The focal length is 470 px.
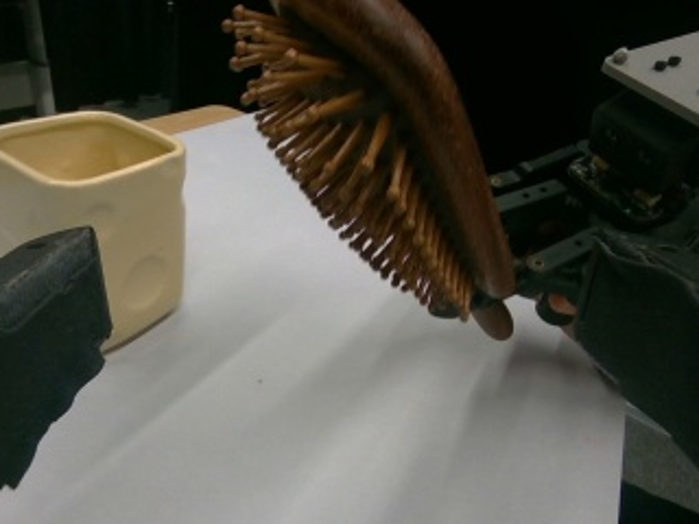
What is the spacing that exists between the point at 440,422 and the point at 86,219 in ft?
0.699

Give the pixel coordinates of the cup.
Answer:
(92,219)

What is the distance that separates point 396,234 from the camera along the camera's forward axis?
0.162 m

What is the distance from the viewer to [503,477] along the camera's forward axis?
25.2 cm

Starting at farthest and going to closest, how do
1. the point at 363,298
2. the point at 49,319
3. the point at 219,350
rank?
1. the point at 363,298
2. the point at 219,350
3. the point at 49,319

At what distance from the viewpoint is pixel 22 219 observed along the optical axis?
8.22 inches

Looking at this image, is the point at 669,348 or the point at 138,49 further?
the point at 138,49

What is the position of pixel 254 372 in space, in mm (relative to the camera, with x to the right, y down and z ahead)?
(-56, 64, 272)

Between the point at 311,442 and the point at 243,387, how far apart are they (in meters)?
0.049

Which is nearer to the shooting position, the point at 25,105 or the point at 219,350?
the point at 219,350

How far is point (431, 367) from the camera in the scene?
308 mm

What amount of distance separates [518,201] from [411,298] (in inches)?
5.56

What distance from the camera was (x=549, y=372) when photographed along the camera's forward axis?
33.0cm

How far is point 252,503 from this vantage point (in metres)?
0.208

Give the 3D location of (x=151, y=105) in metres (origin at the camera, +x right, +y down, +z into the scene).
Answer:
(-1.016, -0.803, 2.337)

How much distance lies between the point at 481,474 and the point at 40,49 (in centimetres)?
176.2

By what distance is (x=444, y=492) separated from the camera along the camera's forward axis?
0.236 meters

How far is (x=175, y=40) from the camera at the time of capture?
4.364 ft
